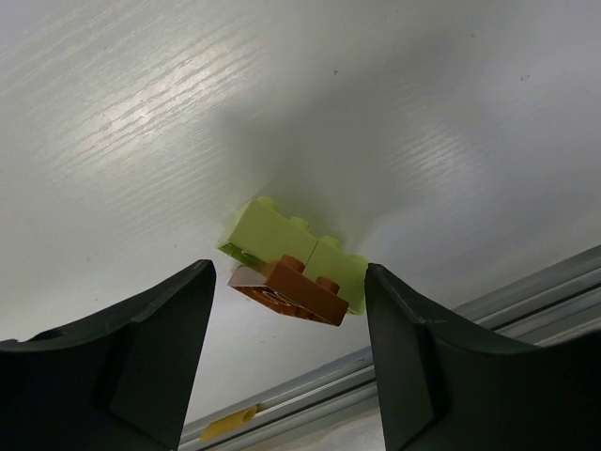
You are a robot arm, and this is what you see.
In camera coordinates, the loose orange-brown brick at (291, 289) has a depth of 13 cm.
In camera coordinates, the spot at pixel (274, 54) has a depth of 14 cm.
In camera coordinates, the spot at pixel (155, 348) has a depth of 9 cm.
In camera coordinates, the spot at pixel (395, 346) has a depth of 10 cm.
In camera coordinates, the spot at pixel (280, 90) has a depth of 15 cm.
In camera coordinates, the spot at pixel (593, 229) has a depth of 18 cm.
